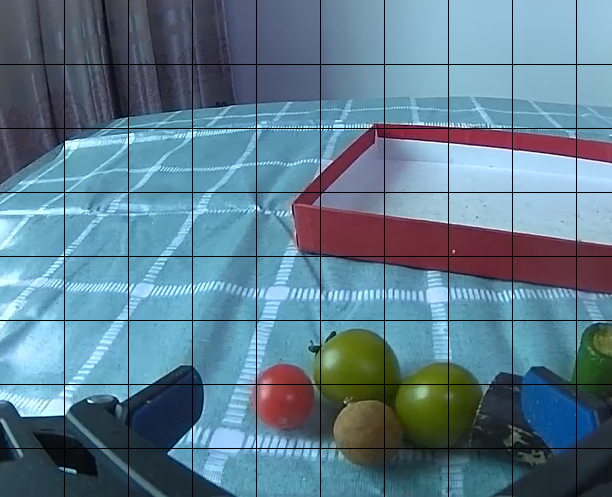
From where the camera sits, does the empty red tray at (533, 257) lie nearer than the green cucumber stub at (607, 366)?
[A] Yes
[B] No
B
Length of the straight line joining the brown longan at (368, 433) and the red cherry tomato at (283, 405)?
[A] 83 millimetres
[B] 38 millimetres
B
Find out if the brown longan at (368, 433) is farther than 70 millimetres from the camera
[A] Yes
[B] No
A
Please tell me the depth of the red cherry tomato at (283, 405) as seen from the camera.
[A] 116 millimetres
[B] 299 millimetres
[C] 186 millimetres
C
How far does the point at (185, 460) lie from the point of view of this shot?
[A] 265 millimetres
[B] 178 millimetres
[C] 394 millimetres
B
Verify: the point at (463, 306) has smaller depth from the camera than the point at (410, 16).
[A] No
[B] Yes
B
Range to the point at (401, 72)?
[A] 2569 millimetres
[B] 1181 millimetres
B
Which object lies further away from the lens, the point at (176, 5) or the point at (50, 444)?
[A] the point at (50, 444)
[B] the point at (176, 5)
B
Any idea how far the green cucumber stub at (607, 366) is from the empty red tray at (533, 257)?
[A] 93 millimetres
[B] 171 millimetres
A
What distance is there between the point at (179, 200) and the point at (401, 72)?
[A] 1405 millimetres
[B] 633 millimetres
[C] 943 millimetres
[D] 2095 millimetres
C
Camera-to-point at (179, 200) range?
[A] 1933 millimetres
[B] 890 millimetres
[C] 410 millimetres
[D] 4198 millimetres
C
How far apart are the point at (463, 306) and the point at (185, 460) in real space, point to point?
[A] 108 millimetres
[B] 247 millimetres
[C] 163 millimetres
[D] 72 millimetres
C
